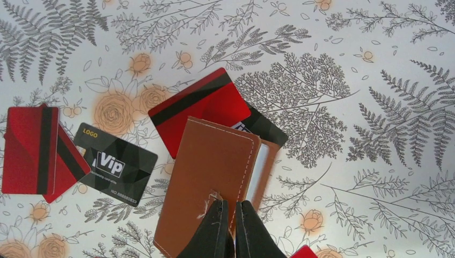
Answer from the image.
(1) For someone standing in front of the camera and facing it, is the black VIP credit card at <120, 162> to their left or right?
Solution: right
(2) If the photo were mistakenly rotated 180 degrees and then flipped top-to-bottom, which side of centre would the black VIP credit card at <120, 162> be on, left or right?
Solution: right
